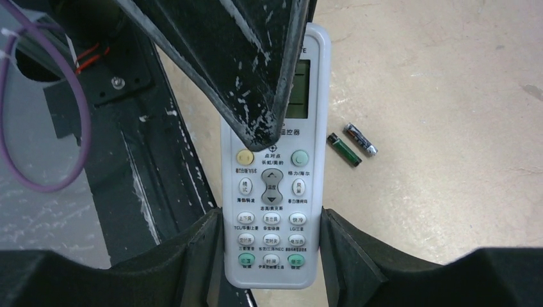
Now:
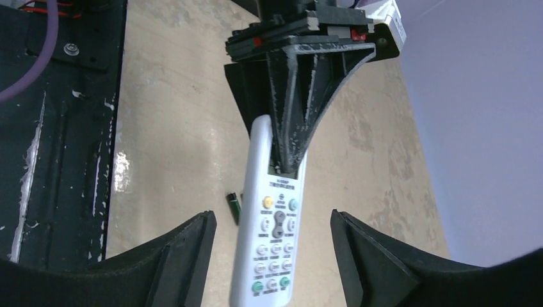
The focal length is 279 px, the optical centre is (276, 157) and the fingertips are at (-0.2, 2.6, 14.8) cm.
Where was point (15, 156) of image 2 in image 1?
[126, 194]
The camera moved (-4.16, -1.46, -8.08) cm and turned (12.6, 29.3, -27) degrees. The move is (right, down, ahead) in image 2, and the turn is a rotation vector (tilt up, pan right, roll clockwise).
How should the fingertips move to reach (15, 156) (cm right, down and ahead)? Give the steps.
In image 1: (126, 194)
Lens distortion: small
Without the rotation = (126, 194) rotated by (-12.6, -29.3, 27) degrees = (-191, 129)
Parallax in x = -191 − 15 = -206 px
Pixels from centre = -191 − 276 = -467 px
Depth = (focal length × move right − pixels from centre × move ahead) / parallax = (279 × (-4.16) − (-467) × (-8.08)) / (-206) = (-1160.64 − 3773.36) / (-206) = -4934 / (-206) = 24.0 cm
Right of the camera ≈ -22.8 cm
Down from the camera ≈ -0.1 cm
From the fingertips = (right, down, depth) − fingertips = (-22.8, -0.1, 24.0) − (-0.2, 2.6, 14.8) = (-22.6, -2.7, 9.2) cm
Is that point where the fingertips would close? no
